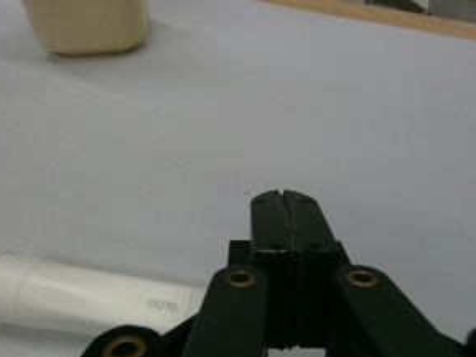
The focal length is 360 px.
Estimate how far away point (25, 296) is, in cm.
12.2
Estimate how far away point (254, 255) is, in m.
0.076
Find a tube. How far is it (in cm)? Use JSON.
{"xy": [66, 296], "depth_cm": 12.3}
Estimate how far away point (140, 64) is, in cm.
26.7
